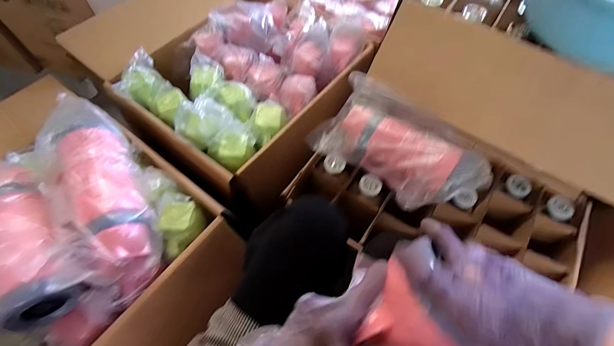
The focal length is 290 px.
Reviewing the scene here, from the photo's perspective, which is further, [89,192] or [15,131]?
[15,131]

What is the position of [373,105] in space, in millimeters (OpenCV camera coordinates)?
(159, -161, 706)

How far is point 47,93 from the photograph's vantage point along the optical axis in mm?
811

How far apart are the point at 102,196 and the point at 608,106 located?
3.064ft

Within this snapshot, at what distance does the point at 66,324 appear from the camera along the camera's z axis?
1.598ft

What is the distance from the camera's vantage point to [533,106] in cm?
59.8

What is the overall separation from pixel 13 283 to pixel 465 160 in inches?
30.46

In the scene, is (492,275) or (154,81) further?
(154,81)

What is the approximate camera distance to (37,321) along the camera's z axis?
459 mm

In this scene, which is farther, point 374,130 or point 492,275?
point 374,130

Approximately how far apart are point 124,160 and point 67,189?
10.4 cm

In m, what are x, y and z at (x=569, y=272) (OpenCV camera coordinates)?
(0.568, 0.216, 0.636)

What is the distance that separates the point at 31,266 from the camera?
40.5 cm

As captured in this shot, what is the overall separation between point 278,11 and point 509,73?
67.7cm

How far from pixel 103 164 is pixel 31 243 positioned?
161 millimetres

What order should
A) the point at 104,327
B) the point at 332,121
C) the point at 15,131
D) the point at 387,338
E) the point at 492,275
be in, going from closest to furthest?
the point at 492,275
the point at 387,338
the point at 104,327
the point at 332,121
the point at 15,131

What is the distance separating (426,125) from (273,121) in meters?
0.357

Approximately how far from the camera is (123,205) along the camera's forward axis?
51.2cm

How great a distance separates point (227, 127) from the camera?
2.284 ft

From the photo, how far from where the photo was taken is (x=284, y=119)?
0.792m

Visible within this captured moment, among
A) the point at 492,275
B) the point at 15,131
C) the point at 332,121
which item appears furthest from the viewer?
the point at 15,131

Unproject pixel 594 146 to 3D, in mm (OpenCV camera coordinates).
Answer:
(572, -53, 584)

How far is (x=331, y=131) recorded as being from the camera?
0.754 meters
